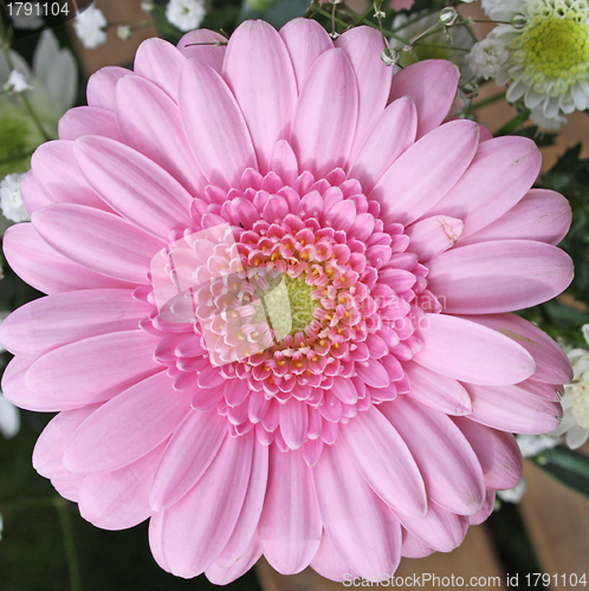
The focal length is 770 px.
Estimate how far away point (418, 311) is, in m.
0.131
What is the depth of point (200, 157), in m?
0.130
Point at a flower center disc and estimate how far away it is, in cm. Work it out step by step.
Position in the image: (289, 305)
Opposite edges: (280, 341), (289, 275)
Apparent size = √((289 - 280)² + (341 - 275)²) = 67 px
True size ≈ 1.2 cm
Distance from the camera = focal length · true size / apparent size = 770 · 1.2 / 67 = 13.8 cm
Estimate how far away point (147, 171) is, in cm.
12.7
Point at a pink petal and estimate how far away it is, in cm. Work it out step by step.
Position in the image: (261, 84)
Opposite edges: (251, 20), (267, 170)
Apparent size = √((267 - 251)² + (170 - 20)²) = 151 px
True size ≈ 2.5 cm
Distance from the camera = focal length · true size / apparent size = 770 · 2.5 / 151 = 12.7 cm
